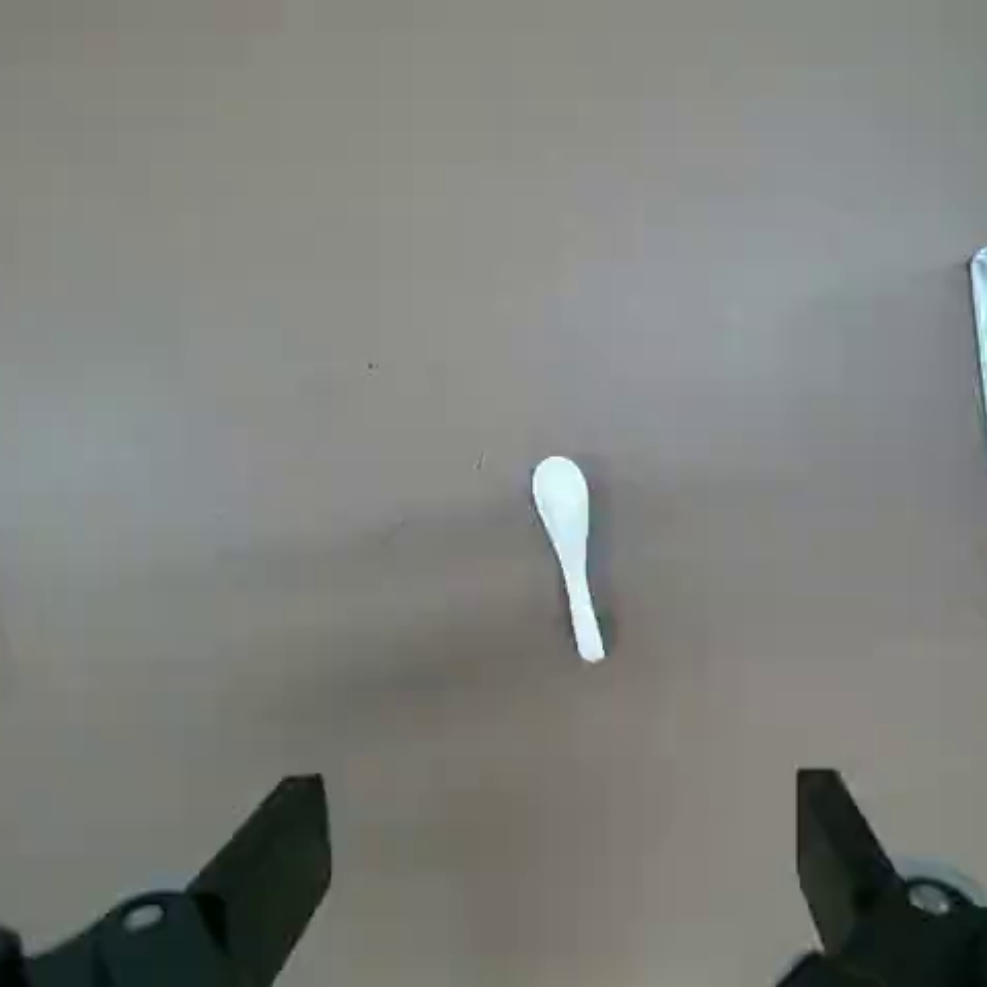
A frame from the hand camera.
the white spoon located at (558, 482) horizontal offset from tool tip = left 3.0 cm
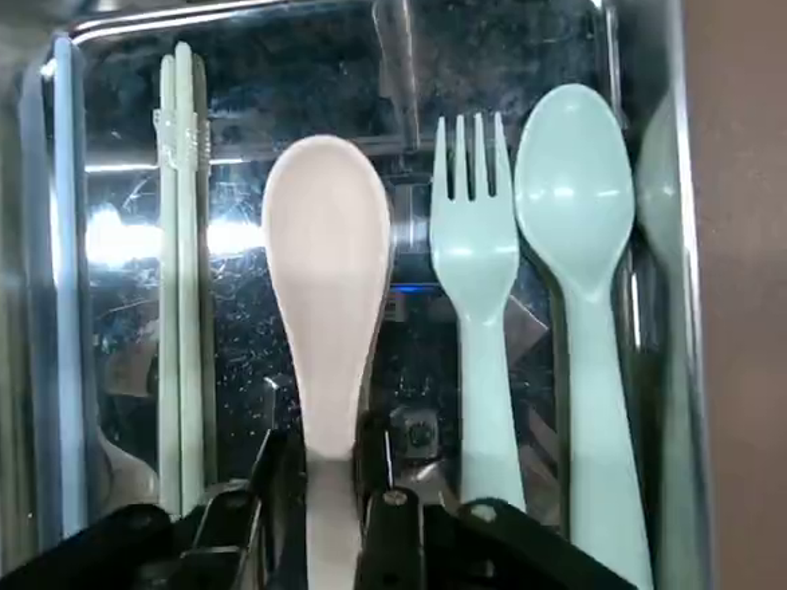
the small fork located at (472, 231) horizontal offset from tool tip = right 4.1 cm
